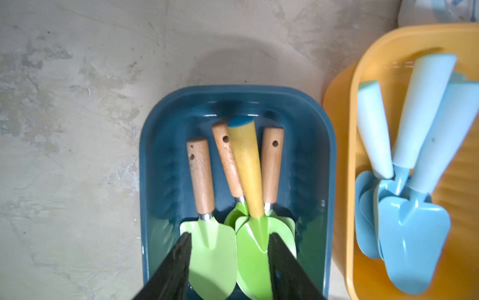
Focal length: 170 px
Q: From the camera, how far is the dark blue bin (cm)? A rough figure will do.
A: 17 centimeters
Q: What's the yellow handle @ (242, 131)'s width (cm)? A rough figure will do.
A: 2 centimeters
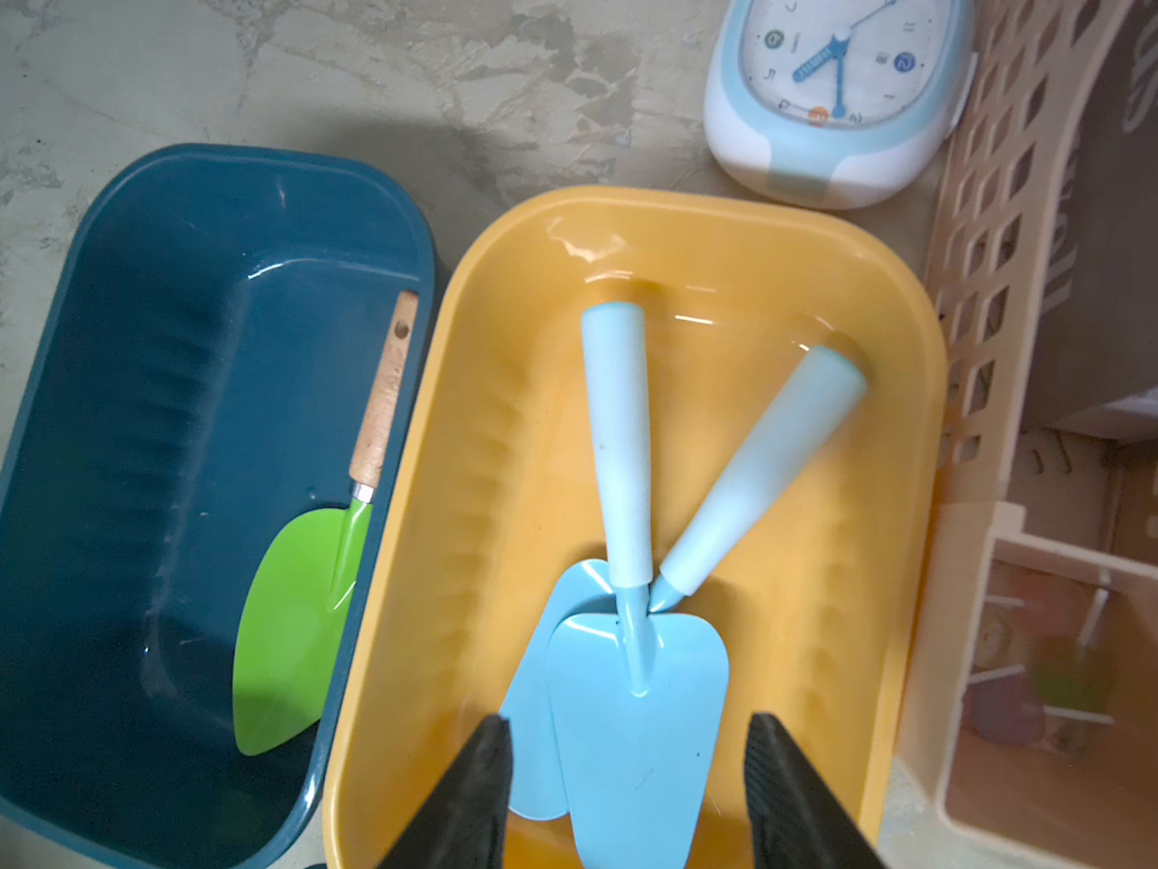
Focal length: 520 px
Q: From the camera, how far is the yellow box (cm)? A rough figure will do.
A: 21 centimeters
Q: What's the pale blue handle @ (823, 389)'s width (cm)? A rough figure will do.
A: 2 centimeters
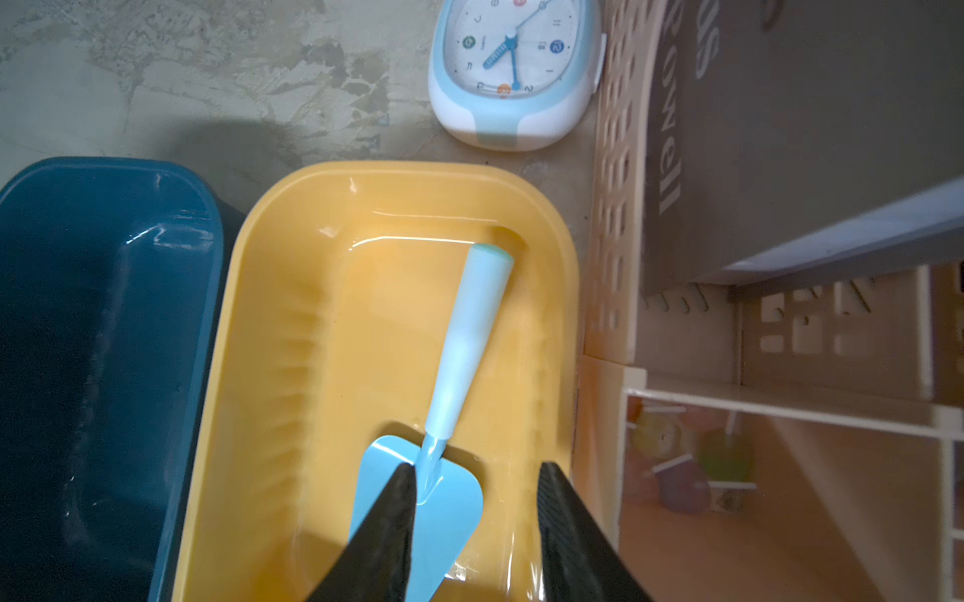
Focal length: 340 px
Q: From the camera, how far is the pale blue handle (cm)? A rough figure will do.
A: 18 centimeters
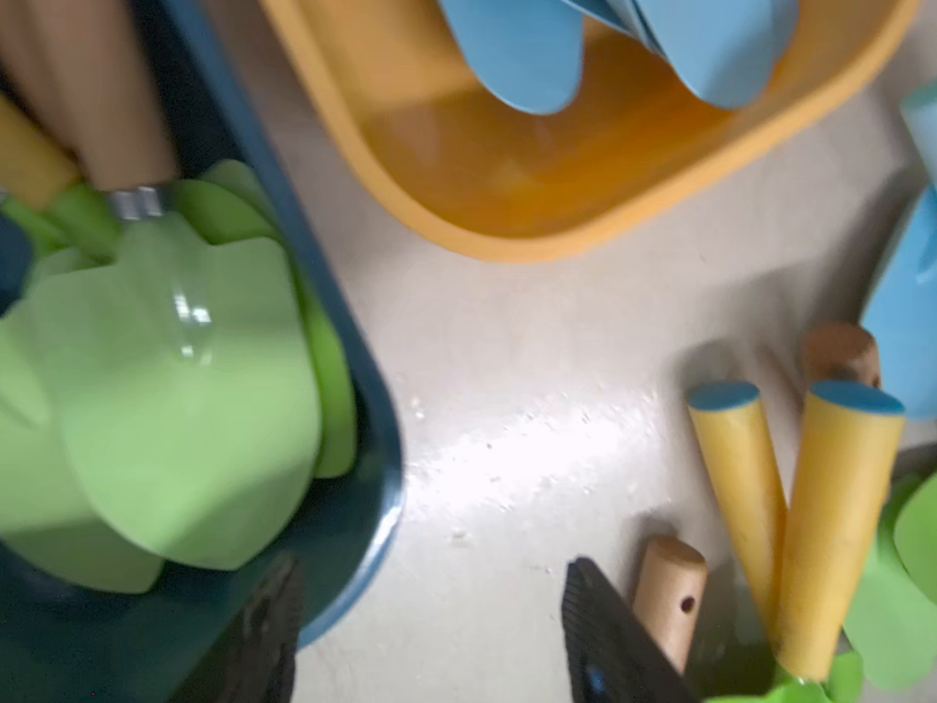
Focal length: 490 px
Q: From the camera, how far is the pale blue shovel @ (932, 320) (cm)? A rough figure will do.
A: 21 centimeters
